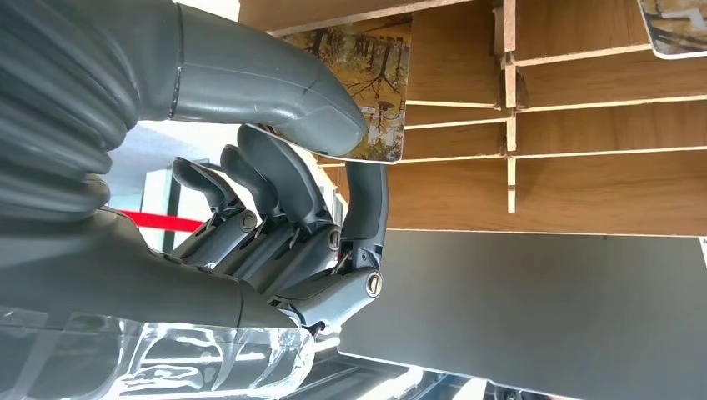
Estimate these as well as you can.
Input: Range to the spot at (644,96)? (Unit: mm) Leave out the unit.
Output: 132
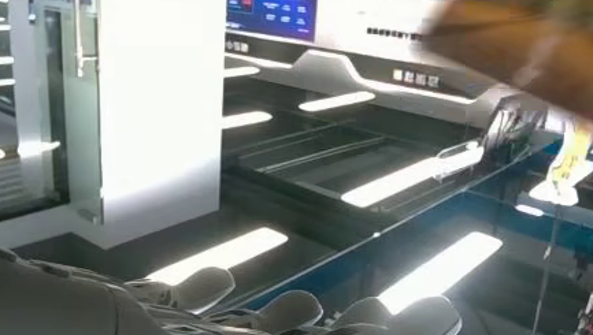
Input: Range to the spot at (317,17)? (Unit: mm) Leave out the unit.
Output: 8546
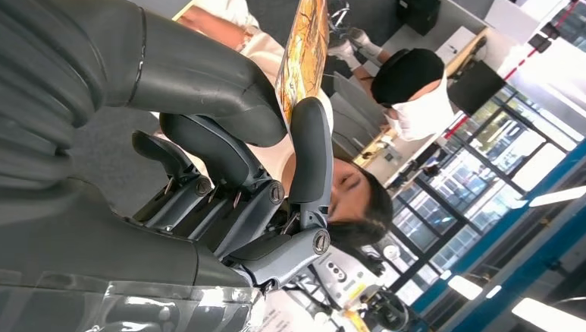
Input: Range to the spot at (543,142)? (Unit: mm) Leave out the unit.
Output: 5503
